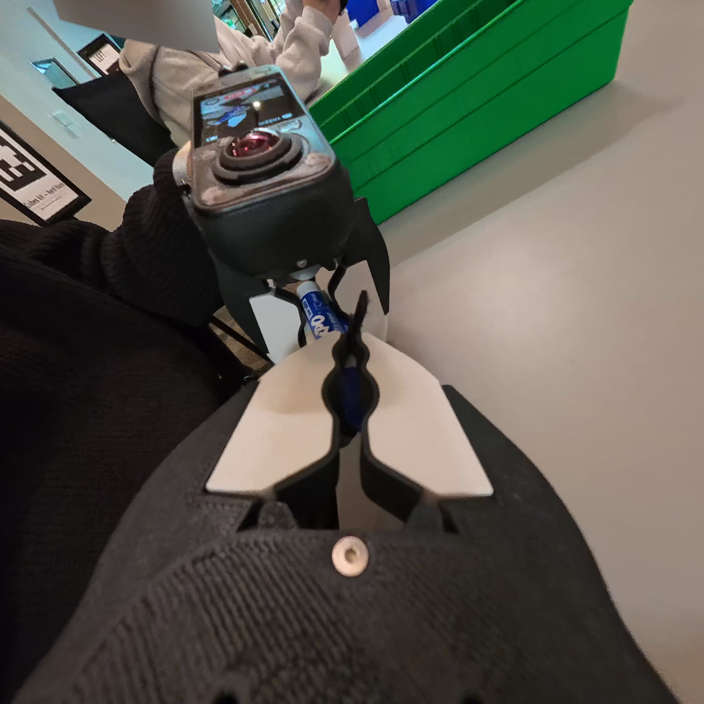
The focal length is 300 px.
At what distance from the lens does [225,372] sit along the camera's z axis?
15.07 inches

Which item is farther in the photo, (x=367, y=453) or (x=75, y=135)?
(x=75, y=135)

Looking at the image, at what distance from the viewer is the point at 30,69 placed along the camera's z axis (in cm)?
277.1

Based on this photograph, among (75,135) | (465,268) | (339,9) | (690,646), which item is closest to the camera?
(690,646)

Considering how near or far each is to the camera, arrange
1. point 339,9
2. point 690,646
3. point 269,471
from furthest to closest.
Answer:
point 339,9 > point 690,646 > point 269,471

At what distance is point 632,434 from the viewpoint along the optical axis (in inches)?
5.44

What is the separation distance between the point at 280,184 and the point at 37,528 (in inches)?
10.65

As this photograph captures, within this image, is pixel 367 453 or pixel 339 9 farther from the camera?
pixel 339 9

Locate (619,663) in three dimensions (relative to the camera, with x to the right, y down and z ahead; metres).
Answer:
(0.039, 0.045, 0.043)

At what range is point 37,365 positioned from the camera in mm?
224

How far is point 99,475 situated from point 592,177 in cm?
43.9

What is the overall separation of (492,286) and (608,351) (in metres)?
0.086

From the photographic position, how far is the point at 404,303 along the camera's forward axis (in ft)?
0.856

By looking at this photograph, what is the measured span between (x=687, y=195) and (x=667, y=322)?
0.098 meters

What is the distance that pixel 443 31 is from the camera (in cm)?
36.7

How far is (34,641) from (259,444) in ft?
0.793

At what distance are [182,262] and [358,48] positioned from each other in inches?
36.98

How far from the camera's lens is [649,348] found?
0.152m

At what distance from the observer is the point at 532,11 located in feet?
0.741

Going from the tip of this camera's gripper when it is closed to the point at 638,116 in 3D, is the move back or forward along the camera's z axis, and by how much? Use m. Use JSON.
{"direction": "forward", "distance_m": 0.092}

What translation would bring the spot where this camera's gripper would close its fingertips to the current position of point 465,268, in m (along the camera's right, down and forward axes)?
(0.095, -0.062, 0.100)

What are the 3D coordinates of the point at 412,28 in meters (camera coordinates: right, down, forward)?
(0.075, -0.400, 0.366)

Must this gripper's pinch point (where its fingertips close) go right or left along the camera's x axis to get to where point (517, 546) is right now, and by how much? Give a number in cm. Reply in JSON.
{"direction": "right", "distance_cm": 3.2}

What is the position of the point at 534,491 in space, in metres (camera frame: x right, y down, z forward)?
(0.041, 0.031, 0.066)

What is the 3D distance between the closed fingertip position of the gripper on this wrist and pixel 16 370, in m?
0.248

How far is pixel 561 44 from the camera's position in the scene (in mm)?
245

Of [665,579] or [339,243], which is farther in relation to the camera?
[665,579]
